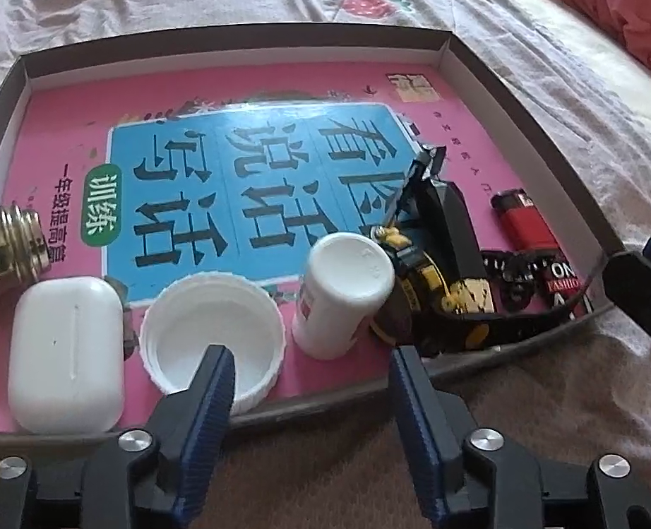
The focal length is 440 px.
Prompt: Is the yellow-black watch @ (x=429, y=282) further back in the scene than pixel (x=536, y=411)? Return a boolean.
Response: false

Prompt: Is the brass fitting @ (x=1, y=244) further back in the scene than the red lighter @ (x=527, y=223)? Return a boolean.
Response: false

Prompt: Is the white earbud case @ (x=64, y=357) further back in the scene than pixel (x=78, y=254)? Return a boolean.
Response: false

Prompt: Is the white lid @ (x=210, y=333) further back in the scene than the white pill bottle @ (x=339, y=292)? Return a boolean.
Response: true

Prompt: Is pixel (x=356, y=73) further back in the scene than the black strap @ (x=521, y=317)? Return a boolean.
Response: true

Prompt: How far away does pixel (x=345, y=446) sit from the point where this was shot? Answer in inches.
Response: I'd estimate 5.9 in.

